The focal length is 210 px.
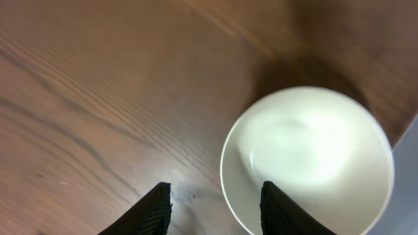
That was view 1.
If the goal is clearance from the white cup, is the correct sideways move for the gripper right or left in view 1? left
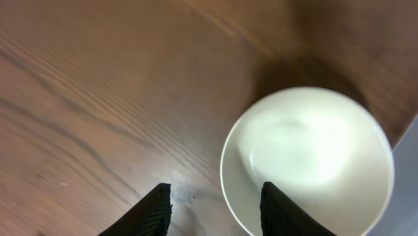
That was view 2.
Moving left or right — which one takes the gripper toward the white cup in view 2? right
